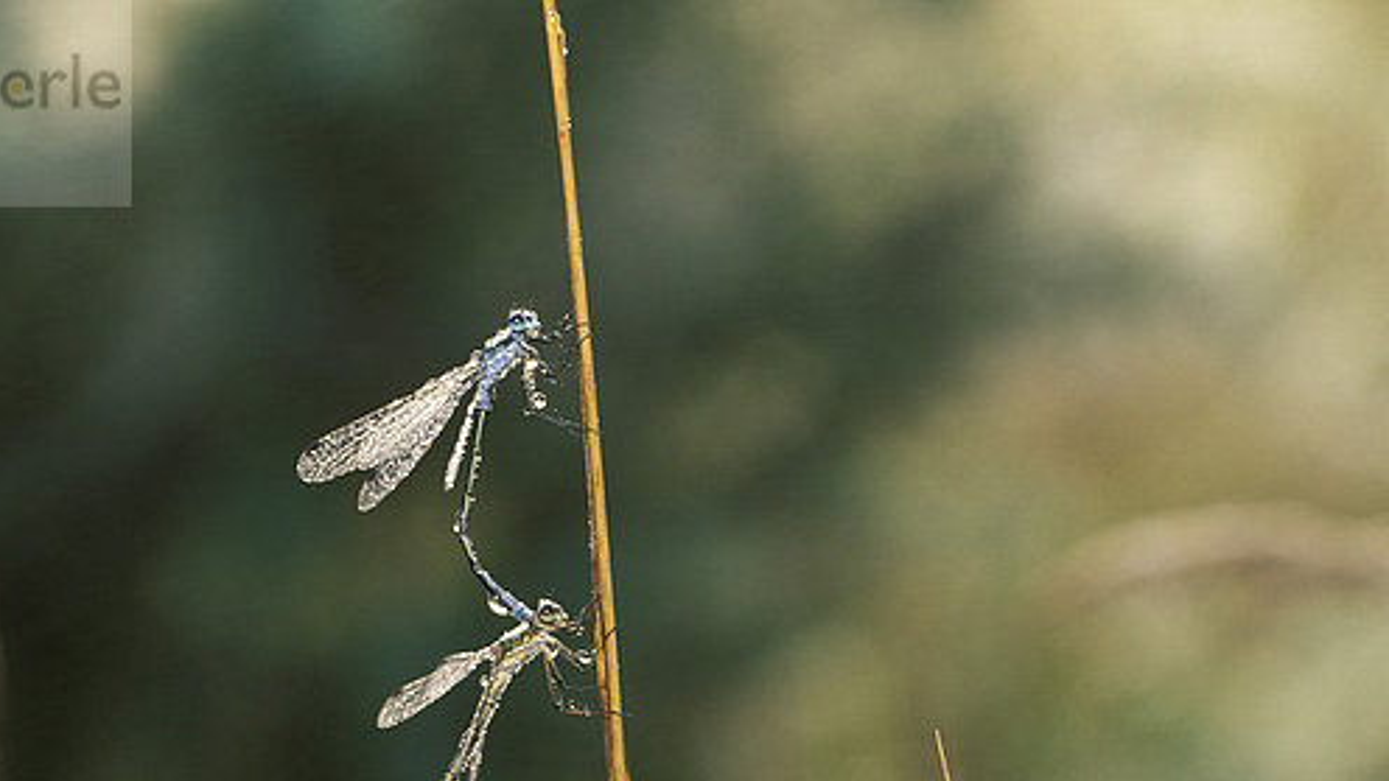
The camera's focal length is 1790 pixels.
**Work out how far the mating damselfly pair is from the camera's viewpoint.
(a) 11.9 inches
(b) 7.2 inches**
(b) 7.2 inches

